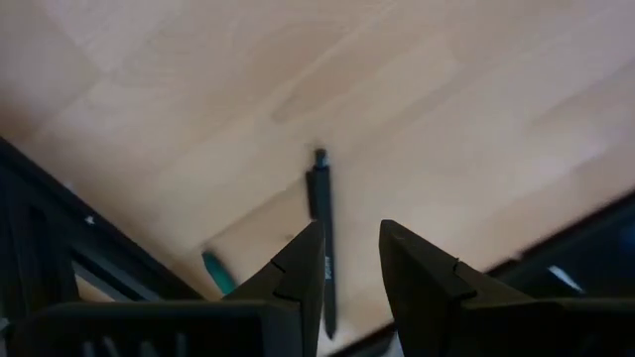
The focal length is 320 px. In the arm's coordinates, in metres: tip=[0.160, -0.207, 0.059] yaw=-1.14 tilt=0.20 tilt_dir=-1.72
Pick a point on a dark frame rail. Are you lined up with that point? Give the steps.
Dark frame rail: at (60, 233)
Where the gripper would land: (317, 159)
Offset right in the picture ≈ -0.123 m
Offset up in the picture ≈ -0.018 m
Picture right, in the arm's axes = (cos(yaw), sin(yaw)) = (cos(-1.14), sin(-1.14)) = (0.418, -0.909)
Picture up, in the arm's axes = (-sin(yaw), cos(yaw)) = (0.909, 0.418)
Move = offset right * picture right + offset up * picture up = -0.123 * (0.418, -0.909) + (-0.018) * (0.909, 0.418) = (-0.068, 0.104) m
Target = tip + move = (0.160, -0.207) + (-0.068, 0.104) = (0.092, -0.103) m
Length of the move = sqrt((-0.068)^2 + 0.104^2) = 0.124 m
Lined up (within 0.02 m)? 0.124 >= 0.02, so no
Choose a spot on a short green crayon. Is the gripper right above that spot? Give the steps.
Short green crayon: at (217, 272)
Where the gripper would land: (317, 159)
Offset right in the picture ≈ -0.062 m
Offset up in the picture ≈ -0.068 m
Picture right, in the arm's axes = (cos(yaw), sin(yaw)) = (cos(-1.14), sin(-1.14)) = (0.418, -0.909)
Picture up, in the arm's axes = (-sin(yaw), cos(yaw)) = (0.909, 0.418)
Move = offset right * picture right + offset up * picture up = -0.062 * (0.418, -0.909) + (-0.068) * (0.909, 0.418) = (-0.088, 0.028) m
Target = tip + move = (0.160, -0.207) + (-0.088, 0.028) = (0.072, -0.179) m
Length of the move = sqrt((-0.088)^2 + 0.028^2) = 0.092 m
Lined up (within 0.02 m)? 0.092 >= 0.02, so no
